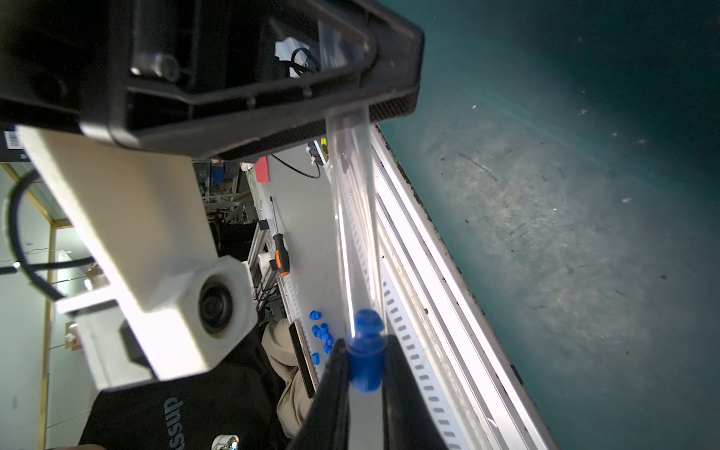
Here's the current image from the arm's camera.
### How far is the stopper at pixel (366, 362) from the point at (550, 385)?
7.8 inches

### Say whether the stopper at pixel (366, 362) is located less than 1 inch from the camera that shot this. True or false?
false

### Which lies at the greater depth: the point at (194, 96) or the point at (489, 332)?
the point at (489, 332)

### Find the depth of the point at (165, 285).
3.2 inches

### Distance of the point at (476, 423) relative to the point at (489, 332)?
3.7 inches

